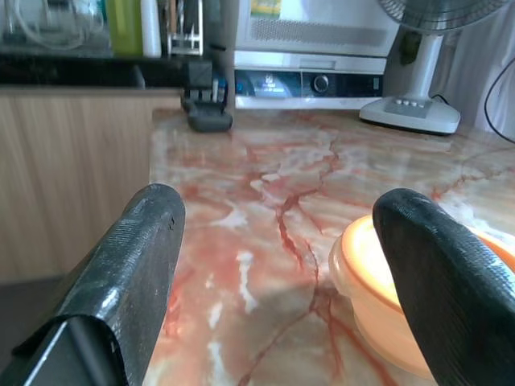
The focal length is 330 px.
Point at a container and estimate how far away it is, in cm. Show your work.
Location: (362, 256)
Endpoints: (345, 231), (396, 364)
Span in pixels = √((396 − 345)² + (364 − 231)²) = 142 px
Physical span ≈ 8.6 cm
Distance = focal length × physical span / span in pixels = 330 × 8.6 / 142 = 20.0 cm
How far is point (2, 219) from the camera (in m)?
0.948
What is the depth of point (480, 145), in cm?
68.7
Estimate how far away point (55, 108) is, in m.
0.871
